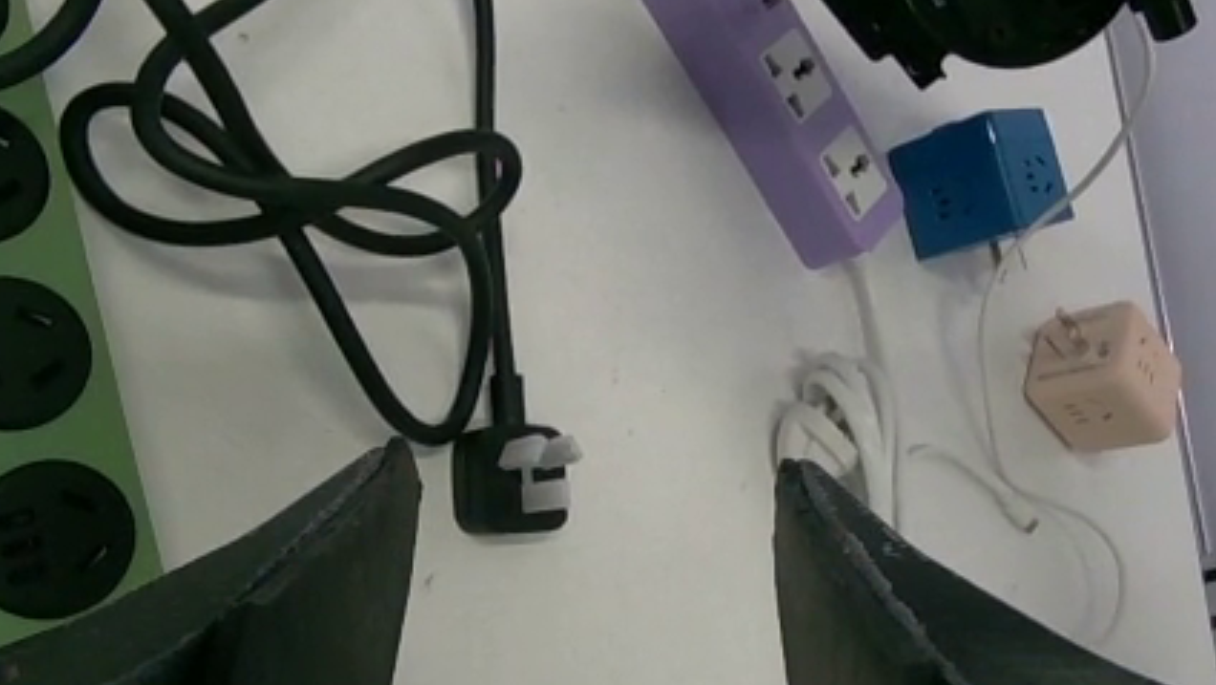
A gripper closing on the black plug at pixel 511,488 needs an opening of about 0.036 m.
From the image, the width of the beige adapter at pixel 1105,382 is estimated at 0.084 m.
